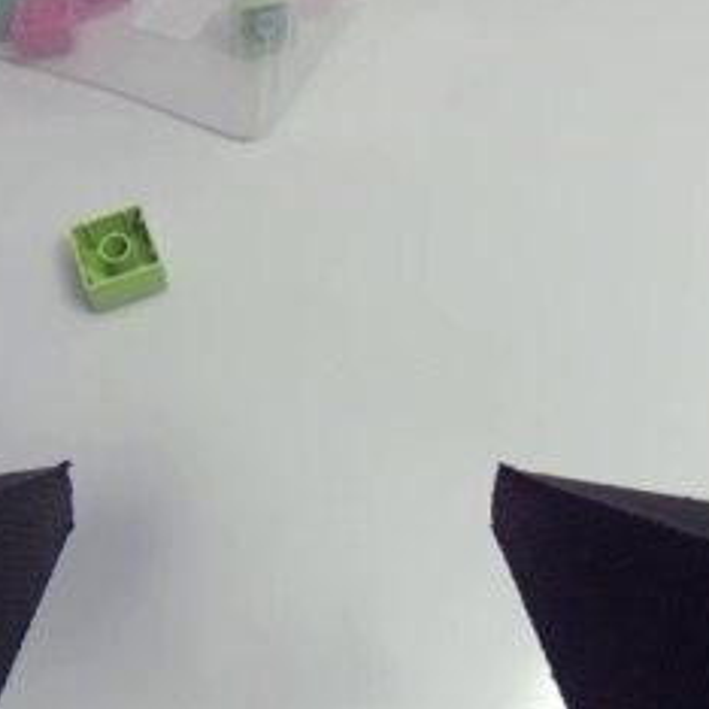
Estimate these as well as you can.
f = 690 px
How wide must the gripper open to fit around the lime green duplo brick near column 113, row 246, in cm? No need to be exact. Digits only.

3

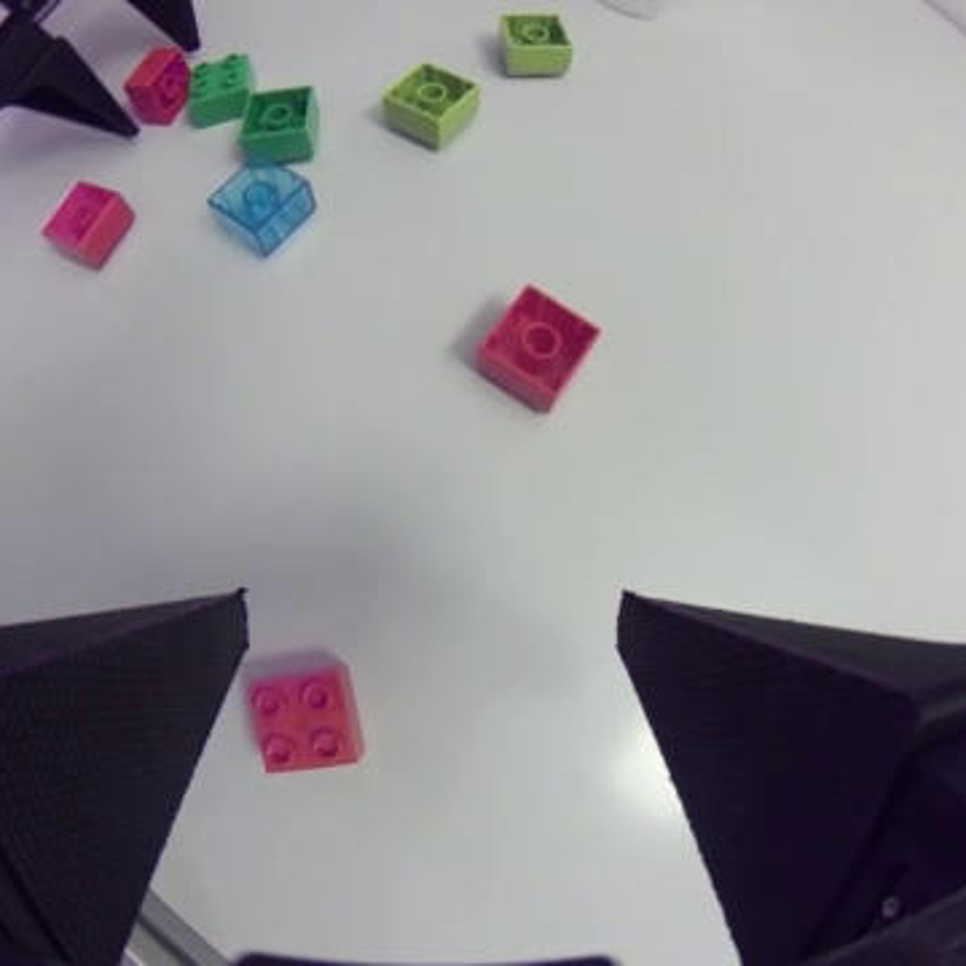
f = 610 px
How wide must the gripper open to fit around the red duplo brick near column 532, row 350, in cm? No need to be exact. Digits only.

3

